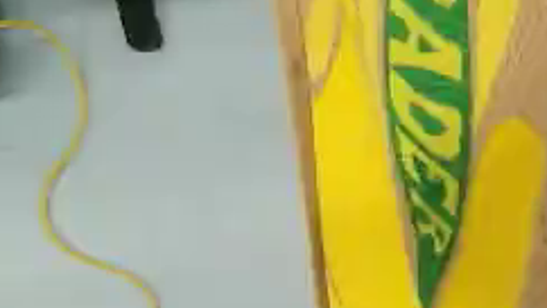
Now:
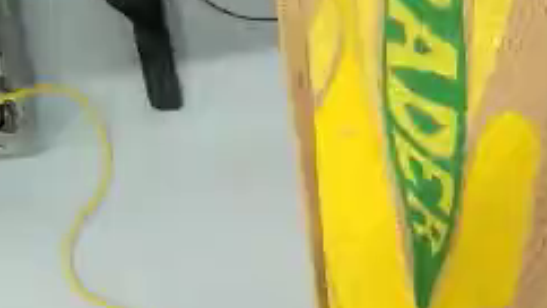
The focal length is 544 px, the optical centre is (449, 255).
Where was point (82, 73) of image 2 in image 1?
[50, 6]
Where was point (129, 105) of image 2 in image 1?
[104, 44]
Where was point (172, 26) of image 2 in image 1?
out of view
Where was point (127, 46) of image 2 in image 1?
out of view
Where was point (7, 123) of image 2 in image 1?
out of view
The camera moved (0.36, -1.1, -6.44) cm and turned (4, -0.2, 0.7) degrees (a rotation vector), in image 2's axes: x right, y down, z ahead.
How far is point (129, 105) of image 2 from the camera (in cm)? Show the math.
In image 1: (104, 44)
Lens distortion: small
Corrected for the turn = (104, 44) rotated by (-4, 0.2, -0.7) degrees = (113, 91)
Disparity in x = 113 - 129 = -16 px
Pixels from centre = 113 - 449 = -336 px
Depth = (focal length * move right - pixels from centre * move ahead) / disparity = (544 * 0.36 - (-336) * (-6.44)) / (-16) = (195.84 - 2163.84) / (-16) = -1968 / (-16) = 123.0 cm
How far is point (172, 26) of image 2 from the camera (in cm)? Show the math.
In image 1: out of view, so can't triangulate
Depth by eye ≈ 124.7 cm
